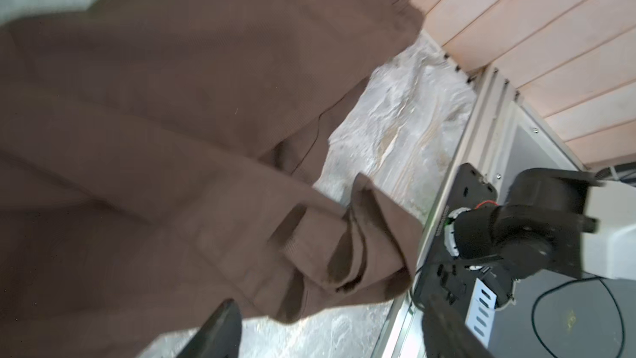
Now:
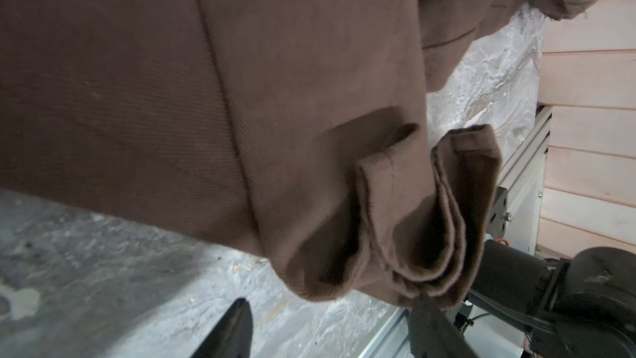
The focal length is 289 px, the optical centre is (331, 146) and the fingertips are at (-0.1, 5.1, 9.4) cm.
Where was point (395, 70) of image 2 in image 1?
[281, 195]
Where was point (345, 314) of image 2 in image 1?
[349, 323]
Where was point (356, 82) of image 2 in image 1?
[263, 215]
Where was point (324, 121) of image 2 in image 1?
[261, 240]
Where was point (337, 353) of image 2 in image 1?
[359, 350]
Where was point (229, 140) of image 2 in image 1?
[220, 277]
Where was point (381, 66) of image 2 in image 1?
[271, 200]
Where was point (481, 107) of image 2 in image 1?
[390, 137]
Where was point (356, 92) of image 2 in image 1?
[267, 218]
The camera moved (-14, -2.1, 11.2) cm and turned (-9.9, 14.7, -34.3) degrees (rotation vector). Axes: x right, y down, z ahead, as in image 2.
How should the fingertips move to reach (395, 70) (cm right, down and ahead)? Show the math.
Match in image 1: (281, 195)
Lens distortion: small
Corrected for the turn = (281, 195) rotated by (9.9, -14.7, 34.3) degrees = (198, 87)
Disparity in x = 198 - 395 = -197 px
Pixels from centre = 198 - 331 = -133 px
Depth = (focal length * move right - pixels from centre * move ahead) / disparity = (289 * (-14) - (-133) * 11.2) / (-197) = (-4046 - (-1489.6)) / (-197) = -2556.4 / (-197) = 13.0 cm
Right of the camera: about 2.9 cm
Down from the camera: about -3.2 cm
From the fingertips = (right, down, depth) - fingertips = (2.9, -3.2, 13.0) - (-0.1, 5.1, 9.4) = (3.0, -8.3, 3.6) cm
If I closed now, would that point be between the fingertips? no
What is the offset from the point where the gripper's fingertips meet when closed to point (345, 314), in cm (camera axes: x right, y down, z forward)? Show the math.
Match in image 1: (349, 323)
Lens distortion: small, but non-square pixels can throw off triangulation
Estimated depth: about 17.8 cm
Right of the camera: about 0.9 cm
Down from the camera: about 9.6 cm
From the fingertips = (right, down, depth) - fingertips = (0.9, 9.6, 17.8) - (-0.1, 5.1, 9.4) = (1.0, 4.5, 8.4) cm
If I closed now, would that point be between the fingertips? no
